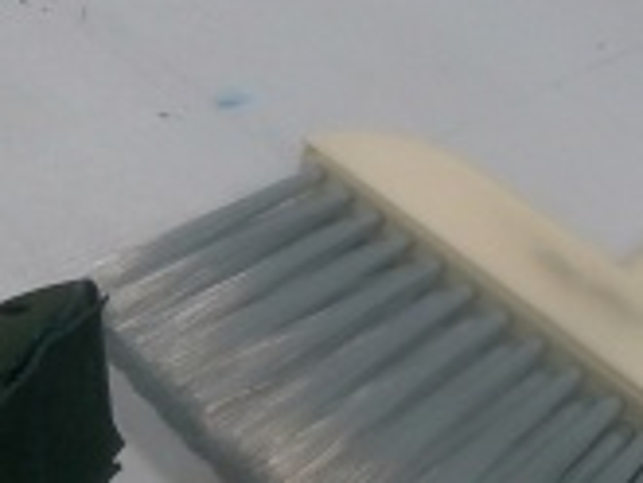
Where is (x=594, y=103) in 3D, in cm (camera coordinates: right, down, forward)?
(9.9, -5.0, 30.8)

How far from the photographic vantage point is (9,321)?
8.8cm

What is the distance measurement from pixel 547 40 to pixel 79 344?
0.290 m

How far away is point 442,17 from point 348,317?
0.200 meters

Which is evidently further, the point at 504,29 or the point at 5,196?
the point at 504,29

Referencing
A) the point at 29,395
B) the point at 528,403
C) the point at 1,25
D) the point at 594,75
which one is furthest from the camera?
the point at 594,75

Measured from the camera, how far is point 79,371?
0.091m

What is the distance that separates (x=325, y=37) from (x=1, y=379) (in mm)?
244

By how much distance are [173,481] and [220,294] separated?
38mm

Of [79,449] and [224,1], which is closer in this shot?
[79,449]

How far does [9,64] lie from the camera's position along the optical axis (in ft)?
0.816

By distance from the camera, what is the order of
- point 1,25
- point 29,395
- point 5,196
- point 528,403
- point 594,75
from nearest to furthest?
point 29,395 < point 528,403 < point 5,196 < point 1,25 < point 594,75

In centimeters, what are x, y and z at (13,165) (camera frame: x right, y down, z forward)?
(-7.6, -1.8, 21.4)

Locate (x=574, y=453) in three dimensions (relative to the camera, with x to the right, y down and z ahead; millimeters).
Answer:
(48, 40, 155)

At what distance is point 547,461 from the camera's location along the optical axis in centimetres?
15.3

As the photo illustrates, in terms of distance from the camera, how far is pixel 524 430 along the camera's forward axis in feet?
0.518

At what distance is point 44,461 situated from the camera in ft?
0.265

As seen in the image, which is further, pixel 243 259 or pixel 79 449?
pixel 243 259

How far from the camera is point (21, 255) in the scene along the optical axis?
7.53 inches

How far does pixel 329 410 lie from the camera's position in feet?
0.511

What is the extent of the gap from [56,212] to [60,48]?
7.8 centimetres

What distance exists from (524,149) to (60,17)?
15.2 cm

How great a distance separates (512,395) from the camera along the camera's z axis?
6.49 inches
